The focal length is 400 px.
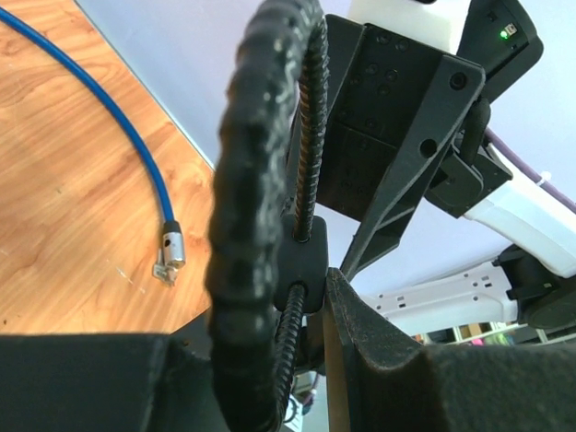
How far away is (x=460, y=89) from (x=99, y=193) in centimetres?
40.5

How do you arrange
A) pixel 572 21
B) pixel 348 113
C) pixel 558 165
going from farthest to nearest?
pixel 558 165
pixel 572 21
pixel 348 113

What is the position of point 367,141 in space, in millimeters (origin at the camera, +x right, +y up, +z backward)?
(43, 40, -215)

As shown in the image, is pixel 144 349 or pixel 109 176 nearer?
pixel 144 349

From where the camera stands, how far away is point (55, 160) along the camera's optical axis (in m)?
0.426

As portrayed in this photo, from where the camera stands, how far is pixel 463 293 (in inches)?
18.36

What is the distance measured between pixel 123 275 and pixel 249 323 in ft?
1.387

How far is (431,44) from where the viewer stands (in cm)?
19.9

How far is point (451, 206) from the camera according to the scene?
0.312 metres

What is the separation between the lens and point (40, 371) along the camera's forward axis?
3.3 centimetres

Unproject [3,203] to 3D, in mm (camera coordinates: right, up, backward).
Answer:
(-253, 11, -359)

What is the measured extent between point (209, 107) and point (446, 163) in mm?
531

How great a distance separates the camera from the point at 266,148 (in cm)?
5.0

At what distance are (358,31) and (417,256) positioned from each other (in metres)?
0.708

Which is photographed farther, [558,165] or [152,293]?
[558,165]

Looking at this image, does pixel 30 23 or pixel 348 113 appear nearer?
pixel 348 113

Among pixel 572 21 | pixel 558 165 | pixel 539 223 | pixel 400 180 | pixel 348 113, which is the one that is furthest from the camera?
pixel 558 165

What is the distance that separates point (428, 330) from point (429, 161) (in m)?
0.362

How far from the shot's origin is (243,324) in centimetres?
5.0

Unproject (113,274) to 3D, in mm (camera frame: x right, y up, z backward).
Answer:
(-183, -61, -423)

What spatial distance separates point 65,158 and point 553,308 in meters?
0.554

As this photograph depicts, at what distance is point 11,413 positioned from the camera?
0.101ft

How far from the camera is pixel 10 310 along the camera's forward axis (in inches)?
12.77
